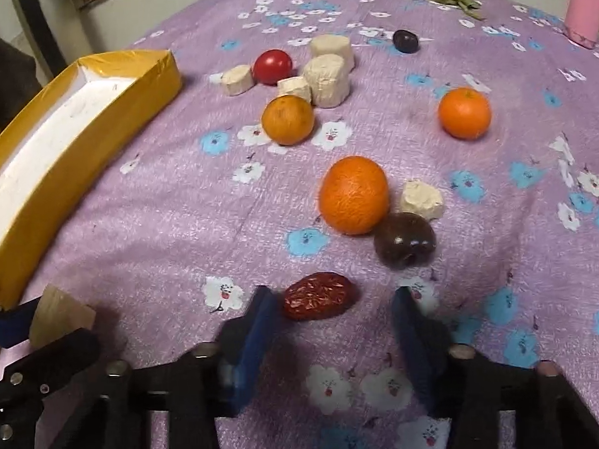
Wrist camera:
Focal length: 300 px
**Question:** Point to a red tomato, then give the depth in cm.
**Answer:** (x=273, y=67), 21 centimeters

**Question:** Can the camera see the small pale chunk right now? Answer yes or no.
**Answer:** Yes

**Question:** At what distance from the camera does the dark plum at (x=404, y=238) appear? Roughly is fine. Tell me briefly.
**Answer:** From where the picture was taken, the dark plum at (x=404, y=238) is about 12 centimeters away.

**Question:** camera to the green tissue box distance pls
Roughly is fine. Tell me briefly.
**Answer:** I can't tell, because I don't see any green tissue box.

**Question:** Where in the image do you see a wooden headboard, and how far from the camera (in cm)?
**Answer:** I can't tell, because I don't see any wooden headboard.

